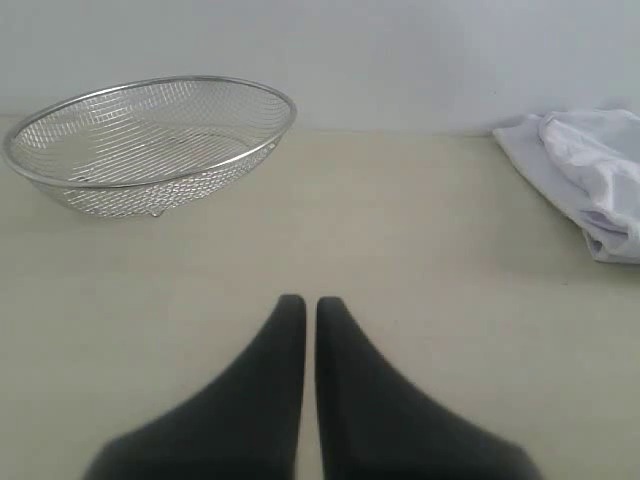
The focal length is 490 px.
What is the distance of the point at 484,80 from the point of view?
0.67 metres

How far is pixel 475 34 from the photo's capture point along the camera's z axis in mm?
623

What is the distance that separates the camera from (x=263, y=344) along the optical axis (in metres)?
0.10

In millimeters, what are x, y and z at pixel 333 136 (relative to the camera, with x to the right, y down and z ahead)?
(21, -113, 683)

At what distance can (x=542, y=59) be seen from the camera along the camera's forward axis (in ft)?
2.13

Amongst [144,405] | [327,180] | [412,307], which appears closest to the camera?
[144,405]

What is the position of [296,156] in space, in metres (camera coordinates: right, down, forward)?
(-0.028, -0.078, 0.622)

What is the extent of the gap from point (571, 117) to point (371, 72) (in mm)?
285

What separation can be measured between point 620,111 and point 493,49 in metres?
0.21

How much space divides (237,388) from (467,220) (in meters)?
0.48

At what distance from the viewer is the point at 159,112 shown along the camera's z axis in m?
0.65

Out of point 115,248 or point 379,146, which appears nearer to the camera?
point 115,248

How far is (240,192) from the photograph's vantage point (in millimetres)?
534

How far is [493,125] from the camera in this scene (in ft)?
2.34

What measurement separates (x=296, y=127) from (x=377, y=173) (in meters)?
0.16

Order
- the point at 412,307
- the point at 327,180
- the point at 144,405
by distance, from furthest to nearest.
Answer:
the point at 327,180 > the point at 412,307 > the point at 144,405

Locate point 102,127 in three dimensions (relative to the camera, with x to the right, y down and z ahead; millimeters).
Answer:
(-260, -109, 599)

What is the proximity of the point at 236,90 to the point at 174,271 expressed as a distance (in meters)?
0.32

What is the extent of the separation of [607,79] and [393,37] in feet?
1.00

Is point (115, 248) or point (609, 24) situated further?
point (609, 24)

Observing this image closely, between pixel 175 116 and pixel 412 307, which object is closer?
pixel 412 307

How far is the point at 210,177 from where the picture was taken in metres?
0.46

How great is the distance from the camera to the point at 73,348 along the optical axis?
340mm
